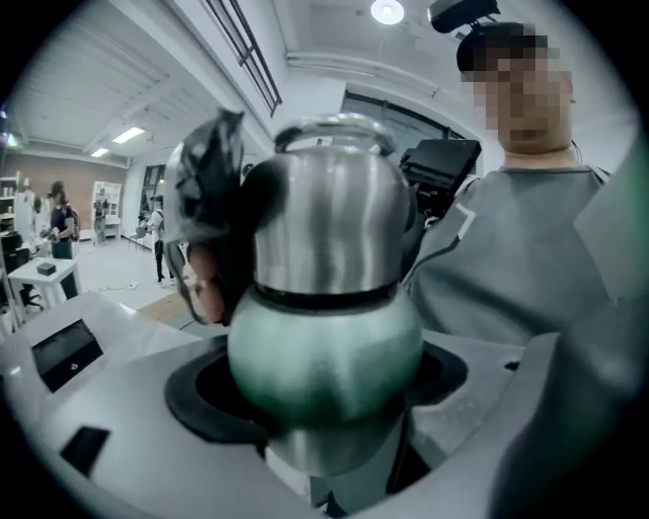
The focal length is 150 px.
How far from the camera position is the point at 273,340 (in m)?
0.074

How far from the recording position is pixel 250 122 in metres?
1.652
